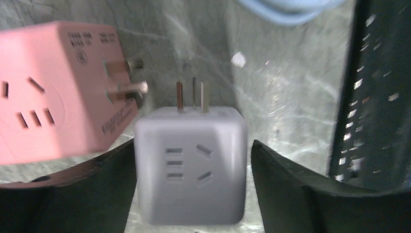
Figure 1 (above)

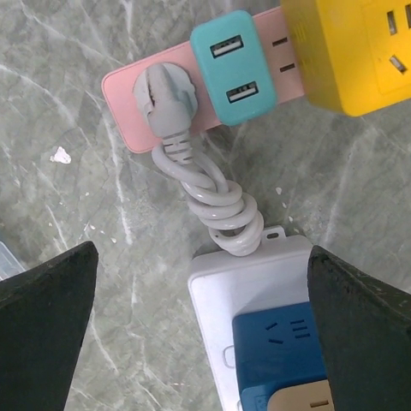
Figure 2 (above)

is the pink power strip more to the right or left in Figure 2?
Left
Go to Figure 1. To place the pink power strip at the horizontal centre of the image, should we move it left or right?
Right
